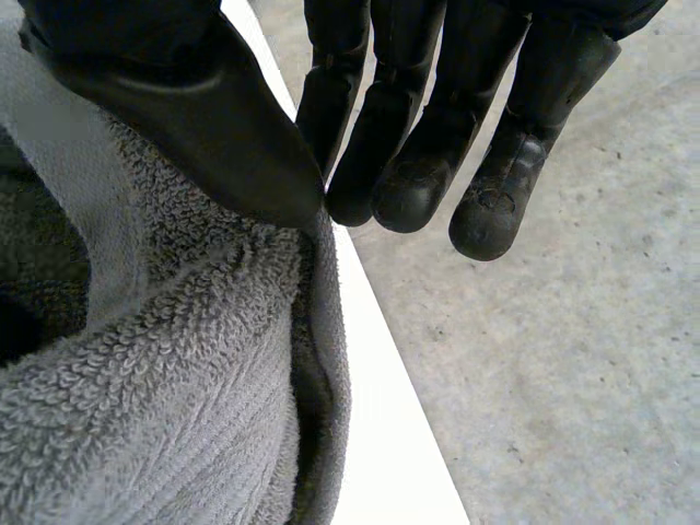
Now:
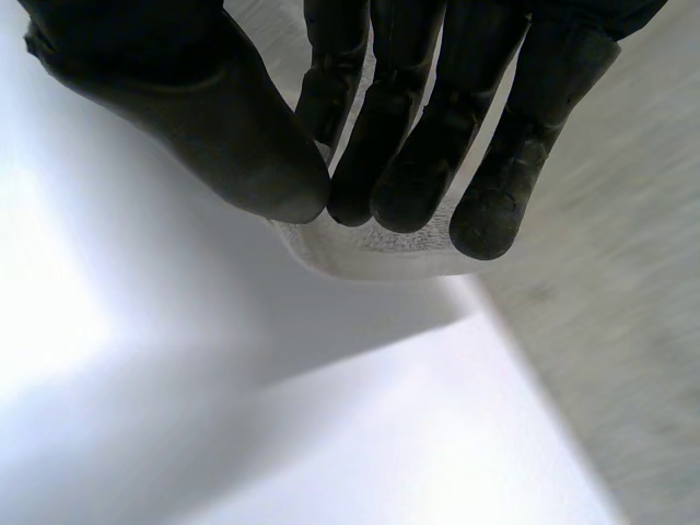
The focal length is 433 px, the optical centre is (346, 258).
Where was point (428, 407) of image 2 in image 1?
[362, 426]
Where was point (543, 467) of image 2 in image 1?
[428, 479]
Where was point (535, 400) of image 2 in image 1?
[421, 422]
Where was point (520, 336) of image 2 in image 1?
[414, 366]
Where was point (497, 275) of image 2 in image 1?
[404, 311]
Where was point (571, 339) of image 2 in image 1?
[455, 374]
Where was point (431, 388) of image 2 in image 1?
[363, 409]
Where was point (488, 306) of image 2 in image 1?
[392, 338]
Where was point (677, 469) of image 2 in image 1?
[515, 481]
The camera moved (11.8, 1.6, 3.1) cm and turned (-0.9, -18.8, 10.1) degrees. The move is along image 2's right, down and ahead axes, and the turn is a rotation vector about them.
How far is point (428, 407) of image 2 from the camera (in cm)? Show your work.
Match in image 1: (362, 426)
Lens distortion: small
Corrected for the turn = (362, 426) rotated by (0.9, 18.8, -10.1) degrees = (542, 413)
Parallax in x = 542 - 428 = 114 px
Pixels from centre = 542 - 346 = 196 px
Depth = (focal length * move right - pixels from centre * move ahead) / parallax = (433 * 11.8 - 196 * 3.1) / 114 = (5109.4 - 607.6) / 114 = 4501.8 / 114 = 39.5 cm
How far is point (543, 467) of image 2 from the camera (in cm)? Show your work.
Match in image 1: (428, 479)
Lens distortion: small
Corrected for the turn = (428, 479) rotated by (0.9, 18.8, -10.1) degrees = (634, 468)
Parallax in x = 634 - 543 = 91 px
Pixels from centre = 634 - 346 = 288 px
Depth = (focal length * move right - pixels from centre * move ahead) / parallax = (433 * 11.8 - 288 * 3.1) / 91 = (5109.4 - 892.8) / 91 = 4216.6 / 91 = 46.3 cm
